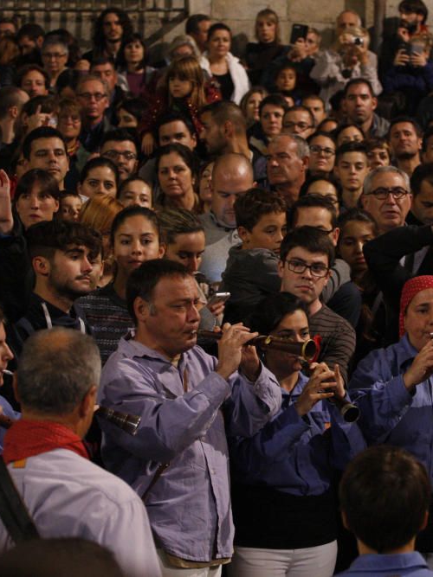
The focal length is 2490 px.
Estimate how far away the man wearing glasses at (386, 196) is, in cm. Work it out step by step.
Opposite edges: (383, 166), (383, 233)
Physical size ~ 39.2 cm
Size in pixels = 233 - 166 = 67 px
Depth = focal length * physical size / size in pixels = 2490 * 39.2 / 67 = 1456.8 cm
